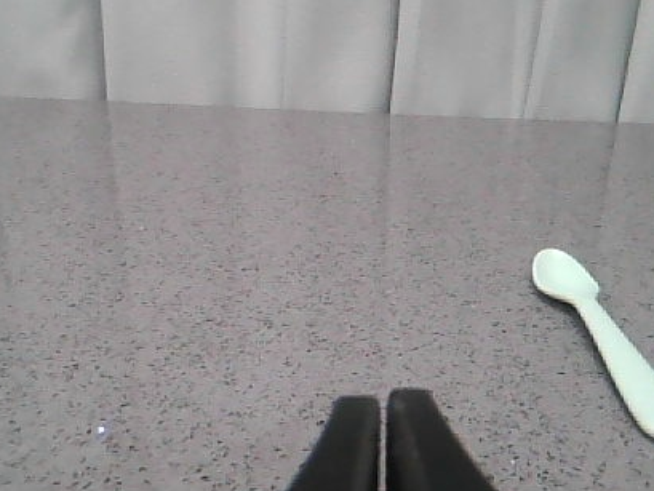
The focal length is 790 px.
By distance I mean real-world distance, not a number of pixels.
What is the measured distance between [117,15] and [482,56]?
0.343 metres

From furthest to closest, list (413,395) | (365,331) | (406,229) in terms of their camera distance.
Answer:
(406,229), (365,331), (413,395)

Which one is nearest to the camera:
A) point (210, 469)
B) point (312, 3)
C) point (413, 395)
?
point (413, 395)

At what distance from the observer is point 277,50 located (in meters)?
0.763

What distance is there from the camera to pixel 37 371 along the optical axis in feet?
1.119

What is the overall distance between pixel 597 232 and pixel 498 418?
228mm

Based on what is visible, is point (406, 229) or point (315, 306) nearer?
point (315, 306)

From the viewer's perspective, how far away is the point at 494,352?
0.360 meters

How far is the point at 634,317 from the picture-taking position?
396 millimetres

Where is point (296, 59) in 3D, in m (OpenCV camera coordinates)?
(-0.029, -0.177, 0.763)

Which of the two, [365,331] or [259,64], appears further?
[259,64]

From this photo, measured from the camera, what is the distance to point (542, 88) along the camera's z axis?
30.16 inches

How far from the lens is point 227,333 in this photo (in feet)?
1.224

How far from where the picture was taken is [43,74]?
76.7 cm

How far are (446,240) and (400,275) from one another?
0.062m

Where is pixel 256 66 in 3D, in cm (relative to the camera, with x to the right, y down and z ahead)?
(-6.7, -17.3, 77.4)

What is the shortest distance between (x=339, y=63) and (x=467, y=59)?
124 millimetres

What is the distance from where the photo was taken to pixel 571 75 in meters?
0.763

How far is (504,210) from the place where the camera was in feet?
1.758

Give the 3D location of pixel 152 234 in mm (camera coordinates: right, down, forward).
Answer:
(-103, -7, 479)

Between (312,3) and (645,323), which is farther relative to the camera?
(312,3)

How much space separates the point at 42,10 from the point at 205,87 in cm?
15.7

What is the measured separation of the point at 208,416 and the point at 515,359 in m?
0.139
